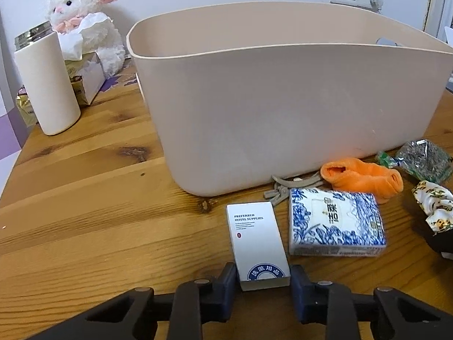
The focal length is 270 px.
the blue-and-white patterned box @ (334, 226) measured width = 4.6 centimetres
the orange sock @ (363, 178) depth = 20.2 centimetres
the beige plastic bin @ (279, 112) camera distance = 16.2 centimetres
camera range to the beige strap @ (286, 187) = 21.0 centimetres
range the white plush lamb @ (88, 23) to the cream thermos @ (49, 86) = 17.2 centimetres
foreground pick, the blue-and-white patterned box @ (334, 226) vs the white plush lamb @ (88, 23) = The blue-and-white patterned box
